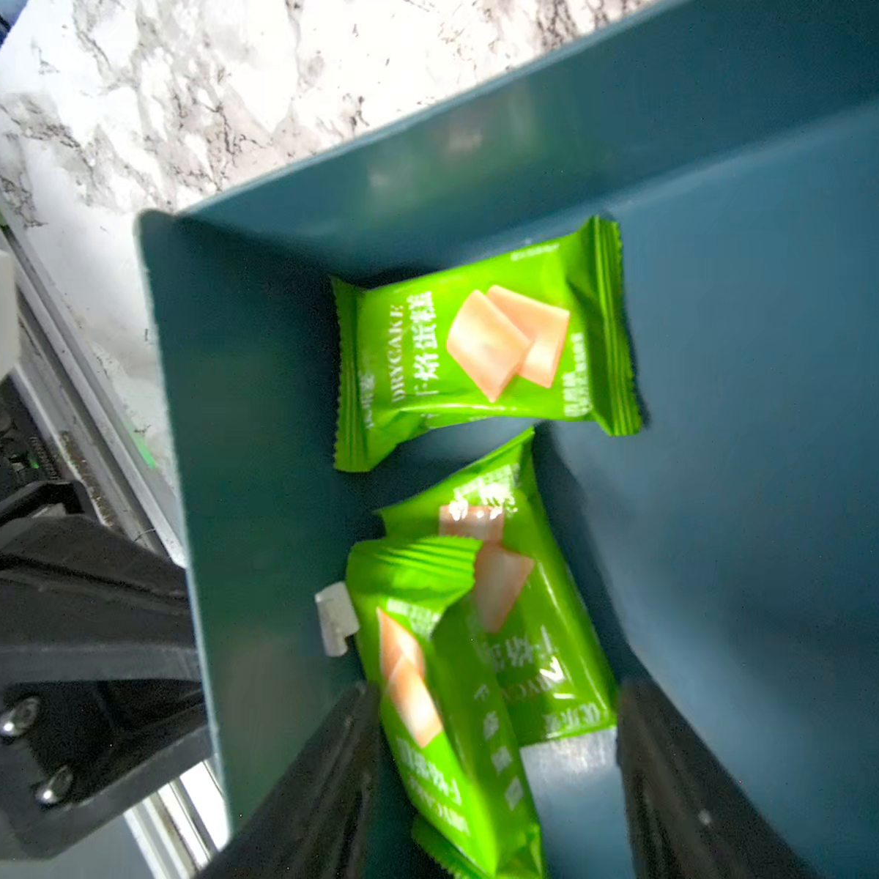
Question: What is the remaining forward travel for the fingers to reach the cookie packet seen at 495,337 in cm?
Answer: 6.5 cm

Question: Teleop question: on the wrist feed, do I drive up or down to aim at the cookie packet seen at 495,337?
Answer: up

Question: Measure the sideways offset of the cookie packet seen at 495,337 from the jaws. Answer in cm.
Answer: 0.1 cm right

